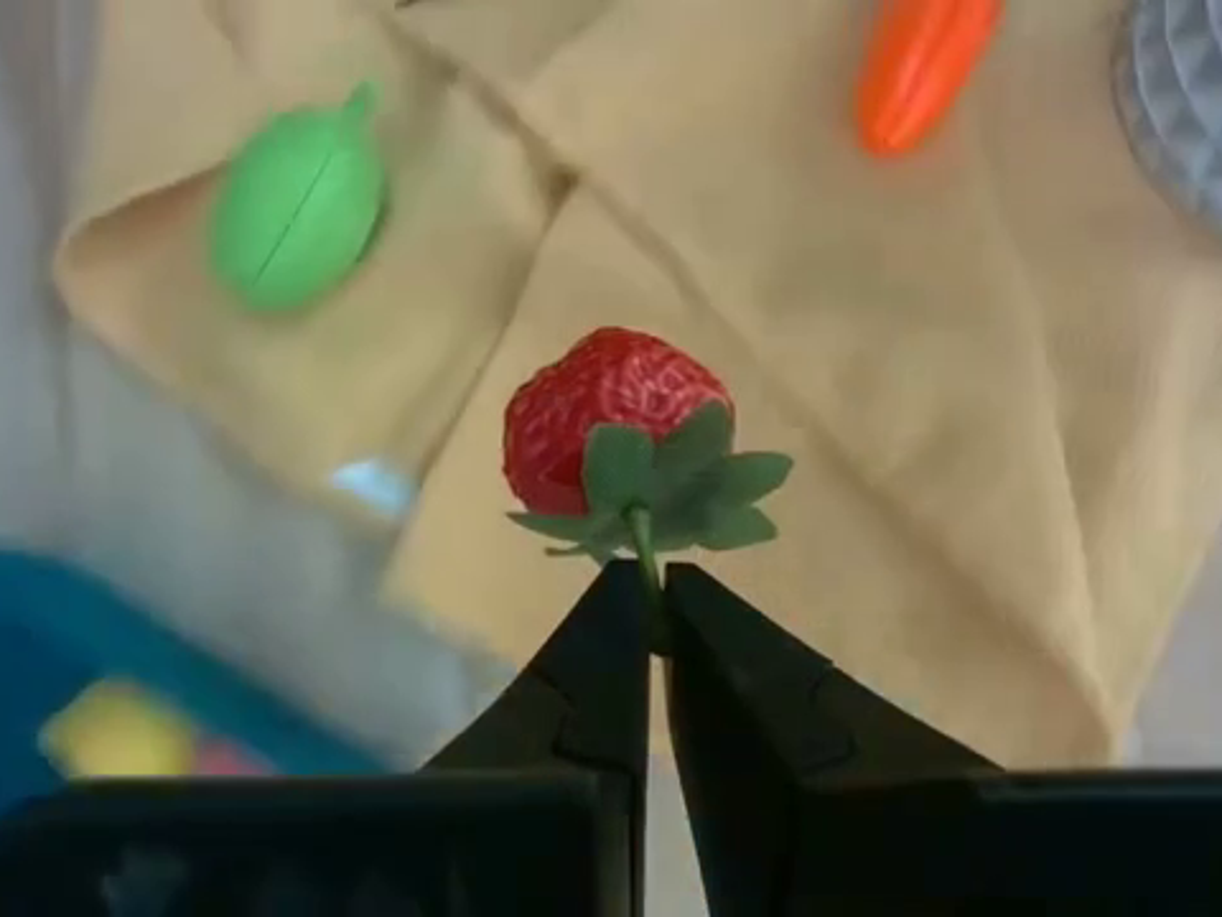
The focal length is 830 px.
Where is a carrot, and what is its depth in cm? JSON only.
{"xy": [930, 39], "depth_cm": 25.8}
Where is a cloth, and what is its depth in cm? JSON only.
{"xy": [981, 332], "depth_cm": 26.4}
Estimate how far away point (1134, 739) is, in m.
0.27
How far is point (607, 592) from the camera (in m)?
0.09
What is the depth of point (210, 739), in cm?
24.3
